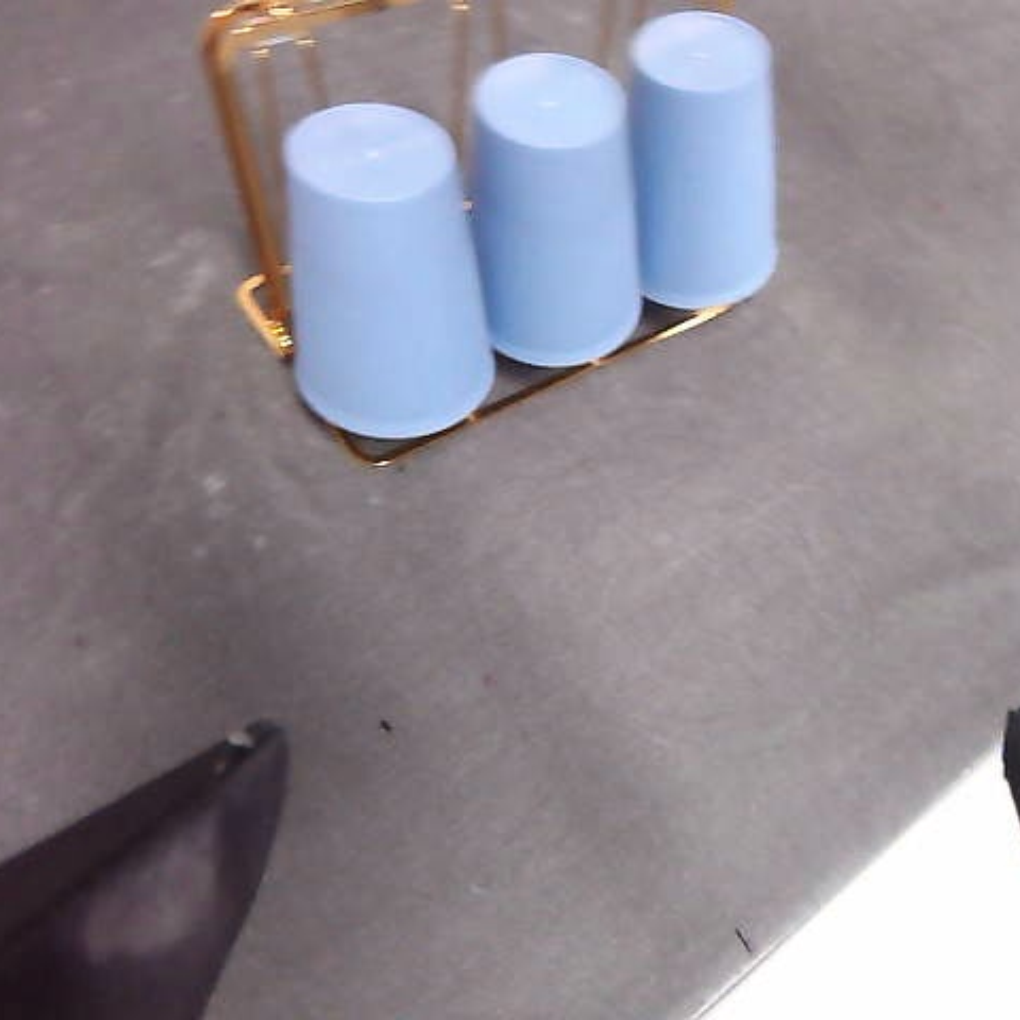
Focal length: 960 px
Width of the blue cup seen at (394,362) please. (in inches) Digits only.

2.6

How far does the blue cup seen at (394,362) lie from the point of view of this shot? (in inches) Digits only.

14.6

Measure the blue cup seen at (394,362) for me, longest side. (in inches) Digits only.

5.0

